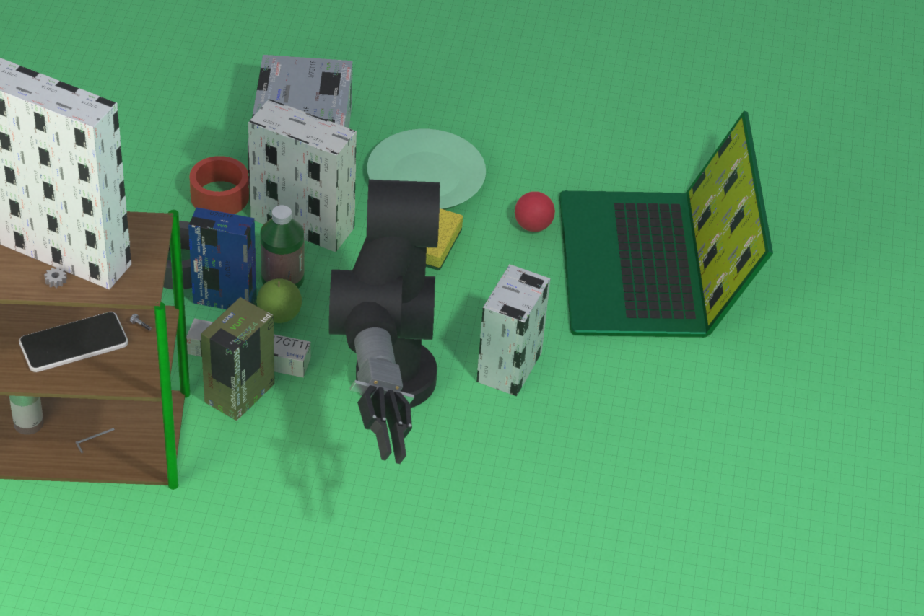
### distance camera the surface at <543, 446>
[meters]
approximately 3.19 metres

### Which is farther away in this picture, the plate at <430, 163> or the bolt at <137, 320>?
the plate

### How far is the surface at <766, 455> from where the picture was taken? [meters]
approximately 3.20 metres

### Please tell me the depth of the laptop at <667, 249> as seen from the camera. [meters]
approximately 3.48 metres

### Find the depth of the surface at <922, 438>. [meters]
approximately 3.24 metres

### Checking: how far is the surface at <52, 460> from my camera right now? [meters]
approximately 3.12 metres

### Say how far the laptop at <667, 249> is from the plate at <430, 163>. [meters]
approximately 0.44 metres

